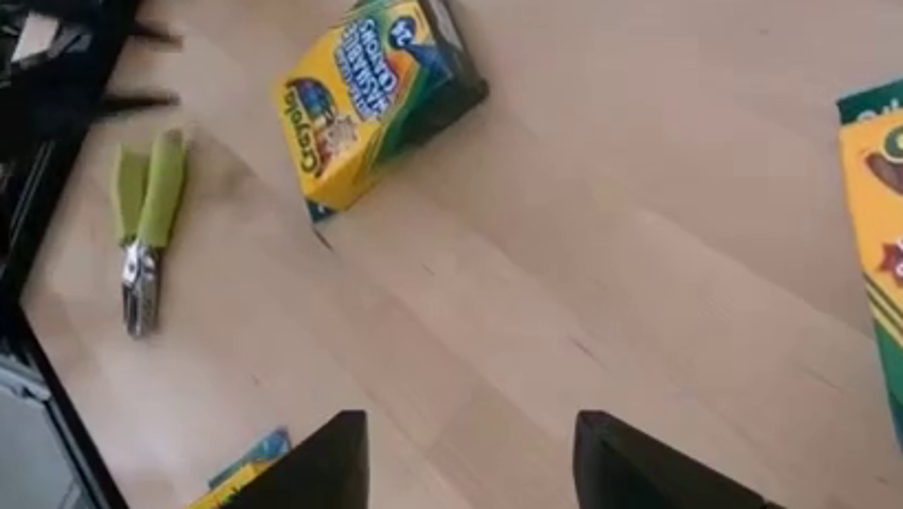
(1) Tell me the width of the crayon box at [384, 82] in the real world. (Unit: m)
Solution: I'd put it at 0.101 m.
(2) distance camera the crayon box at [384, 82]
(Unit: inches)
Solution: Roughly 13.0 in from the viewpoint.
